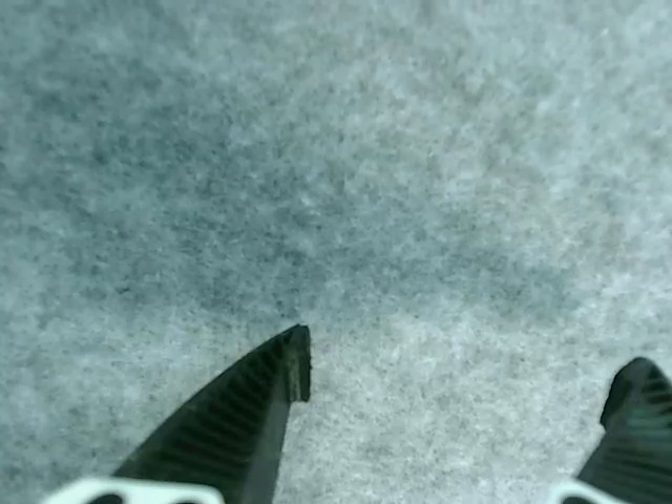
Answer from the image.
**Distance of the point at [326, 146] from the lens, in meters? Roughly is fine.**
About 0.11 meters.

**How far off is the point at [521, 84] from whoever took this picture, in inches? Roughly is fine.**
About 4 inches.

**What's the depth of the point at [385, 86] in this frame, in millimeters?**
About 111 millimeters.

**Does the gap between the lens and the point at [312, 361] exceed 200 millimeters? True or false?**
False.

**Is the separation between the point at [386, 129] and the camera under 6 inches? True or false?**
True.

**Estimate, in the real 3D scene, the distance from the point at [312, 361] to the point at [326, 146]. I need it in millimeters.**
About 57 millimeters.

